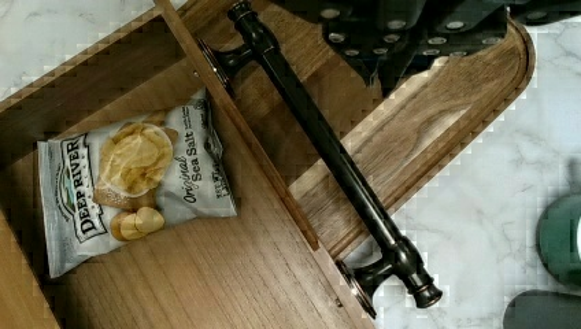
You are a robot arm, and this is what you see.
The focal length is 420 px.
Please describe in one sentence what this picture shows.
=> An open wooden drawer with a dark bar handle contains a bag of Deep River chips, with a wooden board on a marbled white surface beside it.
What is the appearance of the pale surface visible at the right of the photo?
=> White with grey marbling
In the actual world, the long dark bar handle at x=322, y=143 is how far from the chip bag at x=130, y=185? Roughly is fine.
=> 174 mm.
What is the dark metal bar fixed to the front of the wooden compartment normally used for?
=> Pulling it open and pushing it closed
